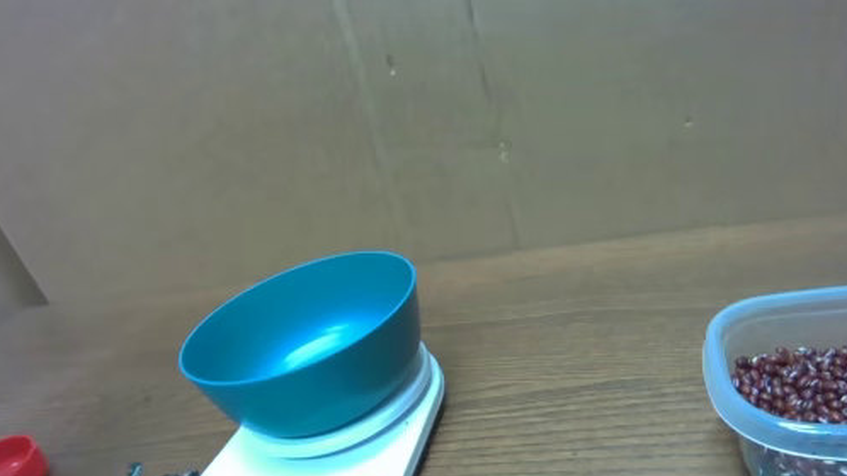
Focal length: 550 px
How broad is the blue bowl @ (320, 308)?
I'd estimate 0.140 metres.
